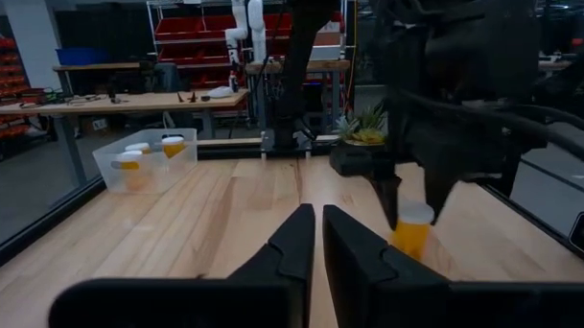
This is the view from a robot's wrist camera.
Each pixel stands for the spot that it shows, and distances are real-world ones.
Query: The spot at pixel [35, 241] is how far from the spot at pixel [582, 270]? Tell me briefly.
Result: Roughly 0.71 metres in a straight line.
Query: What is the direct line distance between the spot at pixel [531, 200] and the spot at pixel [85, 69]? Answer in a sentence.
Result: That's roughly 4.21 metres.
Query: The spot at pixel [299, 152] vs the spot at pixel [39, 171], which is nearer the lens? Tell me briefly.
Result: Should be the spot at pixel [299, 152].
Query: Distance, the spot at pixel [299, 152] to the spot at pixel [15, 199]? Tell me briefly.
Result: Around 2.69 metres, point to point.
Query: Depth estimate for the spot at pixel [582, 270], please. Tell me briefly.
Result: 0.34 metres from the camera.
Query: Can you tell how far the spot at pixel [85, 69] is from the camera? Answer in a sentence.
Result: It's about 3.33 metres away.
